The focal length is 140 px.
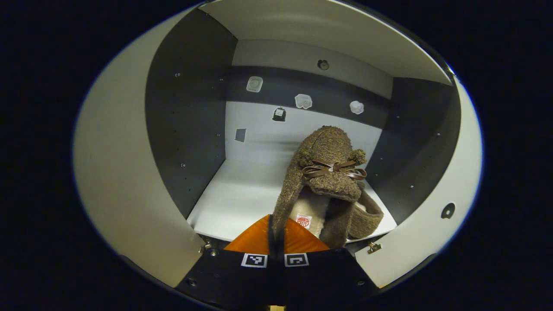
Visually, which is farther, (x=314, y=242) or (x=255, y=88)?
(x=255, y=88)

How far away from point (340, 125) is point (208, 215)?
36.0 centimetres

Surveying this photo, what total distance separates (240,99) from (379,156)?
40.8 cm

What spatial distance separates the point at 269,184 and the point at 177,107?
10.15 inches

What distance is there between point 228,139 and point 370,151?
39.6cm

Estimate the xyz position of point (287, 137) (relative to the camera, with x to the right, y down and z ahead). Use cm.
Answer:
(2.7, -5.5, 32.8)

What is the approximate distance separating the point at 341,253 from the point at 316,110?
30.6 cm

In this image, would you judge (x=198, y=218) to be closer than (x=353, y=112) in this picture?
Yes

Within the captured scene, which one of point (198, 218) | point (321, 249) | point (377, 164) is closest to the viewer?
point (321, 249)

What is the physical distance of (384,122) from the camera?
286 mm

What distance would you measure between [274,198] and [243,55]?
0.37m

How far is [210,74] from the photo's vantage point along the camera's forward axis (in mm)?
170

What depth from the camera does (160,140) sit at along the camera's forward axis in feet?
0.35

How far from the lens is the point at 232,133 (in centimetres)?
32.3

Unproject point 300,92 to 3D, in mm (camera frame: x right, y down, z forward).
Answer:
(53, -164, 272)

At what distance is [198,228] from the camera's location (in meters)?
0.18

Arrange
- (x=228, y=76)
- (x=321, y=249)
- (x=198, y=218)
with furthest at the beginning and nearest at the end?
(x=228, y=76) → (x=198, y=218) → (x=321, y=249)

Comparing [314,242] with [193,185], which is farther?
[193,185]

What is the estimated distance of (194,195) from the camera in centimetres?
20.5

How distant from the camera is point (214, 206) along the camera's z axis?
22.3 centimetres

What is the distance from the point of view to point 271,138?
0.33 meters

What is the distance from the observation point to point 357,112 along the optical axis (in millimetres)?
284

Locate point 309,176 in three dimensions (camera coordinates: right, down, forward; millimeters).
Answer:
(29, 19, 116)
